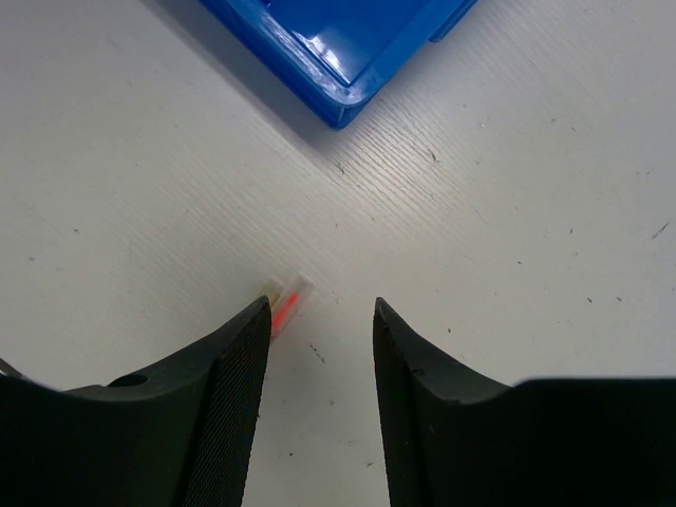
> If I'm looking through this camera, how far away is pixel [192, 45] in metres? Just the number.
0.257
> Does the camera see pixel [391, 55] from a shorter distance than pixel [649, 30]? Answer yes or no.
yes
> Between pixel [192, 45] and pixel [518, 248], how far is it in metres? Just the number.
0.250
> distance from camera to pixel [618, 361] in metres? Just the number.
0.297
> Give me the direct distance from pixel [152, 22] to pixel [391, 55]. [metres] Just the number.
0.165
